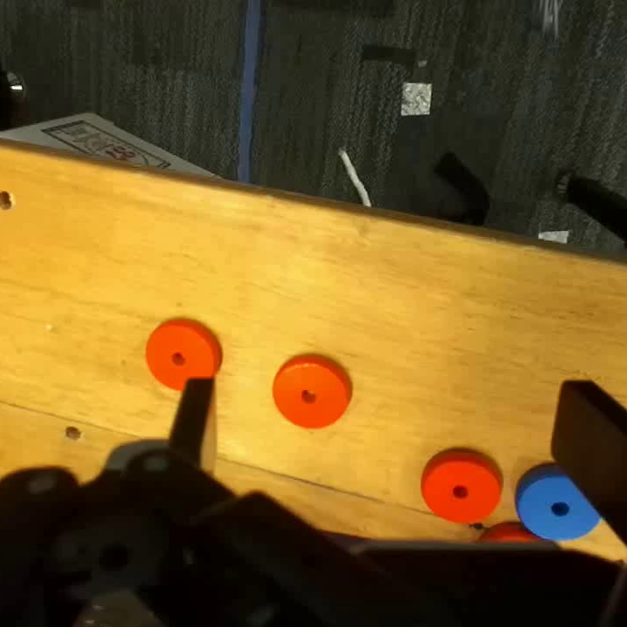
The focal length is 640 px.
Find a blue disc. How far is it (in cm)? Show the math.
Position in the image: (558, 515)
Endpoints: (525, 475), (576, 537)
Apparent size = sqrt((576 - 525)^2 + (537 - 475)^2) = 80 px
Physical size ≈ 3.9 cm
Depth = focal length * physical size / apparent size = 640 * 3.9 / 80 = 31.2 cm
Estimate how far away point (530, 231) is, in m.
1.157
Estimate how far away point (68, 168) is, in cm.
30.7
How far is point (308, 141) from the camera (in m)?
1.177
